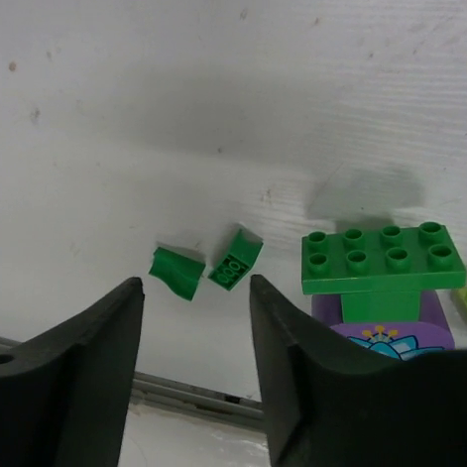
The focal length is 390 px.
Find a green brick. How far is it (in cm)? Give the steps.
Pixel: (388, 260)
Endpoints: (301, 264), (458, 254)
Apparent span = sqrt((458 - 301)^2 + (264 - 254)^2) = 157 px
True span ≈ 6.3 cm
Distance from the camera = focal length * true span / apparent span = 390 * 6.3 / 157 = 15.6 cm
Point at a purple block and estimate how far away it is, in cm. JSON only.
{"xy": [403, 340], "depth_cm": 18.0}
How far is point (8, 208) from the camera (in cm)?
25.6
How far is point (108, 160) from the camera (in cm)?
22.3
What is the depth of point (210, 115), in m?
0.200
